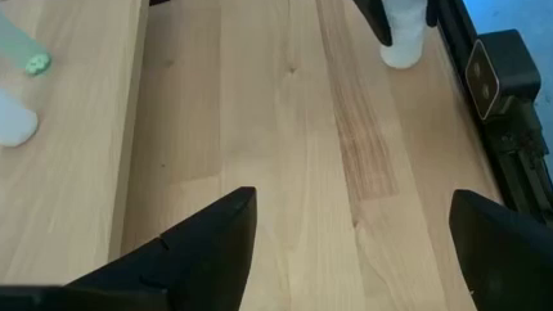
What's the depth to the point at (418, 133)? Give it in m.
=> 0.295 m
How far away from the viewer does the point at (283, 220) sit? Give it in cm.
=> 29.3 cm
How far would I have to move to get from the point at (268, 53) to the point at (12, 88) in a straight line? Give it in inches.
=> 8.6 in
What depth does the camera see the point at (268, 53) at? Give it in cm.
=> 37.0 cm
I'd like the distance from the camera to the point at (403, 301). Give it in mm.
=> 248 mm
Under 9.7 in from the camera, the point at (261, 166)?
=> no
